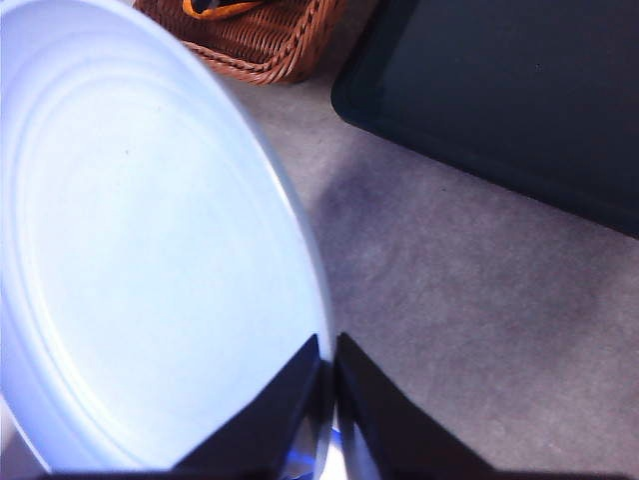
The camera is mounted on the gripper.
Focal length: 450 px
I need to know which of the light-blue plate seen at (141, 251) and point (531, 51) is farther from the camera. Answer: point (531, 51)
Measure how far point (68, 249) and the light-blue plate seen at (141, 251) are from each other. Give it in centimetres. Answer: 4.5
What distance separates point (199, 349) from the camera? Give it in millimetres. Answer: 156
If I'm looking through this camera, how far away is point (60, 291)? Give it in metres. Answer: 0.195
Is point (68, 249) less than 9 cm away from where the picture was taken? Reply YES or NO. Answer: NO
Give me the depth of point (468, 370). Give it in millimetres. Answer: 274
